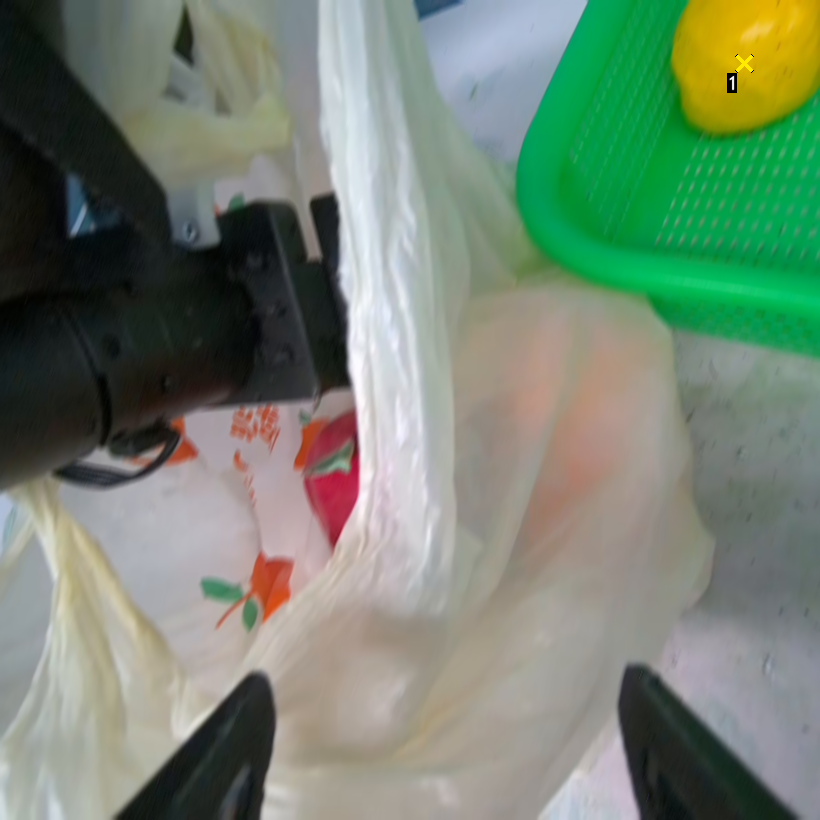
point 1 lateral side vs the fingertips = Right.
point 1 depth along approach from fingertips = 0.22 meters.
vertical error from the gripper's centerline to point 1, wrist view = Up by 0.14 meters.
